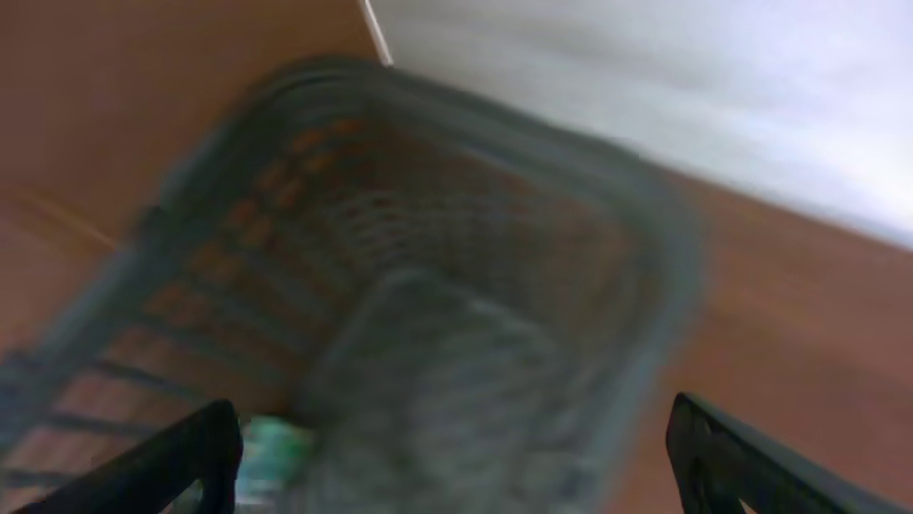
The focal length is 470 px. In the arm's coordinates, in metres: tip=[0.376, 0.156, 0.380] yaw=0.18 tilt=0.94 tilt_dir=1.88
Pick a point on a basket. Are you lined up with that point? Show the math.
Basket: pixel (471, 214)
Going straight down, the gripper lands at: (518, 477)
Offset right in the image ≈ -0.022 m
Offset up in the image ≈ 0.186 m
Image right, in the arm's axes = (cos(yaw), sin(yaw)) = (cos(0.18), sin(0.18)) = (0.984, 0.179)
Image up, in the arm's axes = (-sin(yaw), cos(yaw)) = (-0.179, 0.984)
Move = offset right × image right + offset up × image up = -0.022 × (0.984, 0.179) + 0.186 × (-0.179, 0.984) = (-0.055, 0.179) m
Target = tip + move = (0.376, 0.156) + (-0.055, 0.179) = (0.321, 0.335) m
Distance to move = √((-0.055)² + 0.179²) = 0.187 m
Lined up (within 0.02 m)? 0.187 ≥ 0.02, so no
